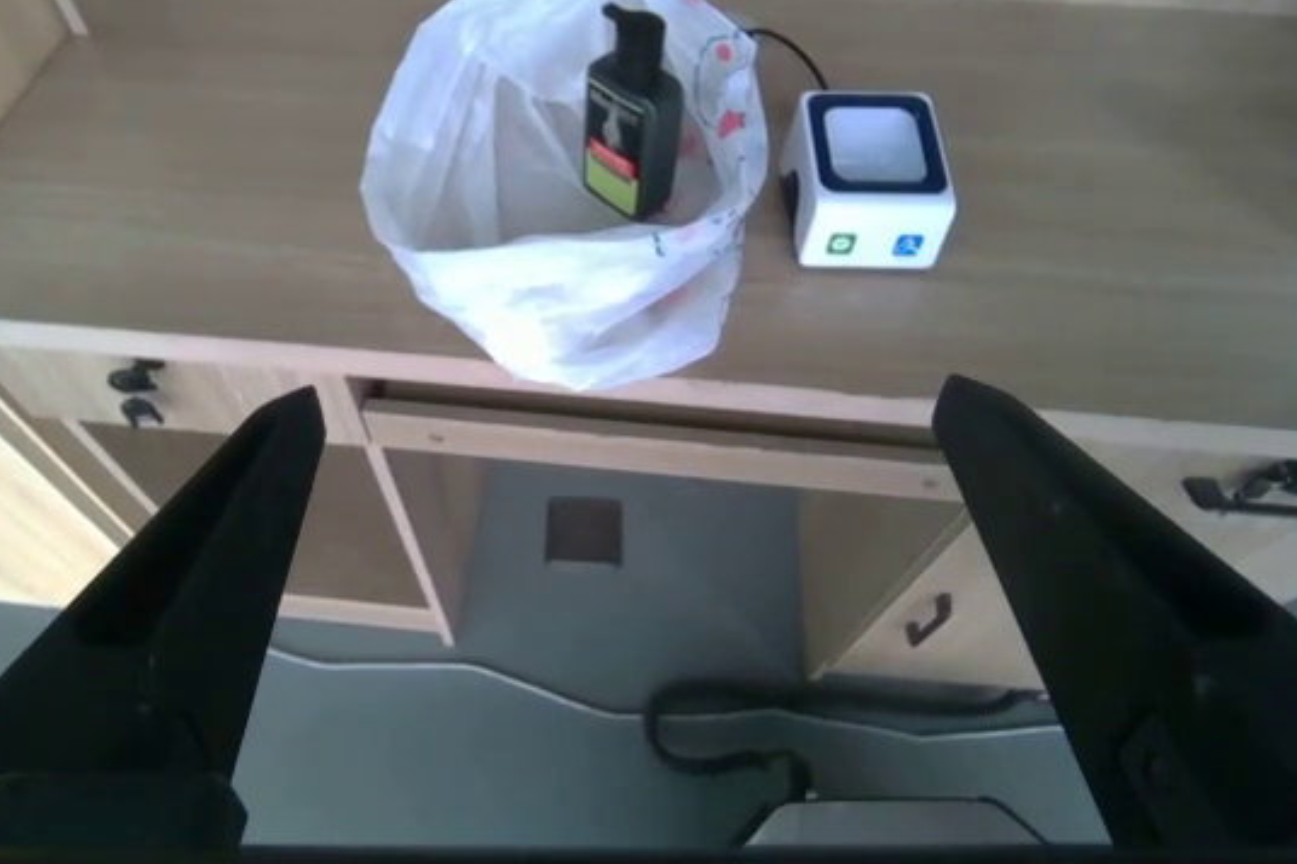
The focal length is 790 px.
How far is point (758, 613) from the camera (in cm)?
116.1
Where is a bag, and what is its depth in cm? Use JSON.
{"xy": [586, 294], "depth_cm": 45.8}
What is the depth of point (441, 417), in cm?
59.3
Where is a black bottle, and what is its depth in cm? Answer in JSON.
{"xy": [635, 90], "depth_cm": 49.5}
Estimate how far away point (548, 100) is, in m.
0.628
